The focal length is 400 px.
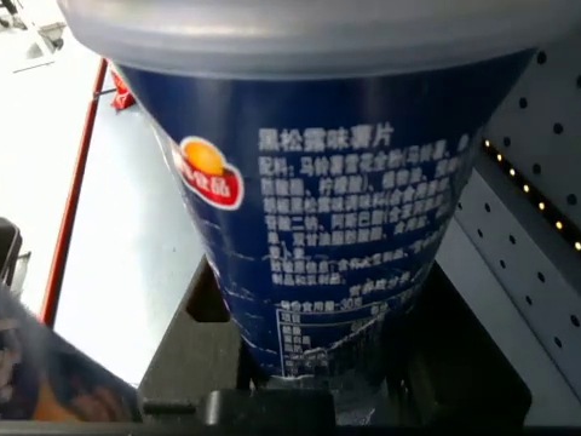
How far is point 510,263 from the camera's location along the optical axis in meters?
0.238

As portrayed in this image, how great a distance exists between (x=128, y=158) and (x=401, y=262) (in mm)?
357

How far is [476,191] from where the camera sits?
258 millimetres

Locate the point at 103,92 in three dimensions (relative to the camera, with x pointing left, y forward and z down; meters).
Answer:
(0.217, 0.451, -0.145)

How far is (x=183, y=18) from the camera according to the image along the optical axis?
39mm

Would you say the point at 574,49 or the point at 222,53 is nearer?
the point at 222,53

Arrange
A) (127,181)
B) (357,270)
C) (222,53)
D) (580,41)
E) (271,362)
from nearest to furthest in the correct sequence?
(222,53) → (357,270) → (271,362) → (580,41) → (127,181)

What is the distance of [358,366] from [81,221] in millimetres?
310

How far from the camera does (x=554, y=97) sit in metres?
0.194

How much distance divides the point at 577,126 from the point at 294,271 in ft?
0.620

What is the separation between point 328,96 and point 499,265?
246 mm

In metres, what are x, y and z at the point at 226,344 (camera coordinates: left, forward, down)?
(0.013, 0.082, 0.026)

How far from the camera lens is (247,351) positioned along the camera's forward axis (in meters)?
0.084

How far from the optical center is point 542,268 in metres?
0.214

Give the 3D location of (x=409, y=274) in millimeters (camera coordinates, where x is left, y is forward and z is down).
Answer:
(-19, 64, 9)

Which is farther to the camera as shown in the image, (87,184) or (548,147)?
(87,184)

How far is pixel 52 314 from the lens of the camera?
0.276 metres

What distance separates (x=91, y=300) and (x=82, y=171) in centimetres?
14.8

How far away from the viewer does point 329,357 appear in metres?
0.075

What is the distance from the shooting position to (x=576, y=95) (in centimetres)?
18.2

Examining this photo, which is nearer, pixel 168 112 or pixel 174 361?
pixel 168 112

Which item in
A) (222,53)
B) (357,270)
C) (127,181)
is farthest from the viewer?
(127,181)
